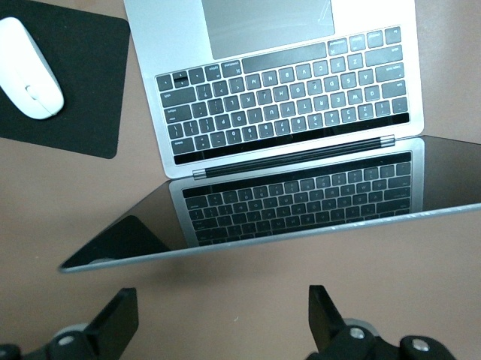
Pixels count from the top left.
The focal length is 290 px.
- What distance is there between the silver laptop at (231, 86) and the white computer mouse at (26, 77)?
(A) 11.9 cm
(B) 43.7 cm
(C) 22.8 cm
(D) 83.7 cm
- C
